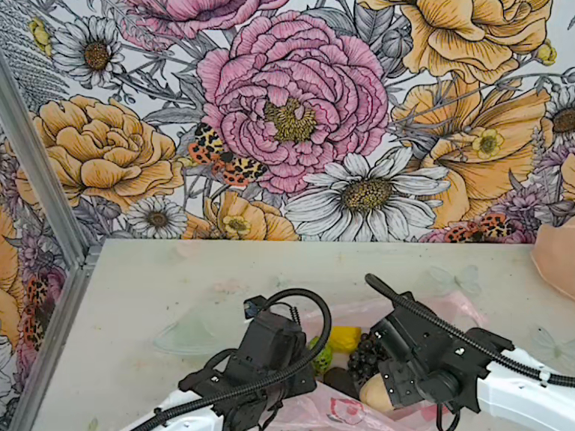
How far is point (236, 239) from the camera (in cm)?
126.7
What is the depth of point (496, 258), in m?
1.25
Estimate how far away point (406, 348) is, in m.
0.67
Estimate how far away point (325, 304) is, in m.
0.72
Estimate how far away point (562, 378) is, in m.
0.55
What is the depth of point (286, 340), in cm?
67.4
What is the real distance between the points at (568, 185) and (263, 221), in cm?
63.8
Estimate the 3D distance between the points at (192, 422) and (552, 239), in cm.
93.0
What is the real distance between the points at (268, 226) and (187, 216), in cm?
17.3
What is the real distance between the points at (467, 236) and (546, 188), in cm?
19.1
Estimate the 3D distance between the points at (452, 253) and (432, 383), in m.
0.71
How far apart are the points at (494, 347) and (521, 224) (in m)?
0.72
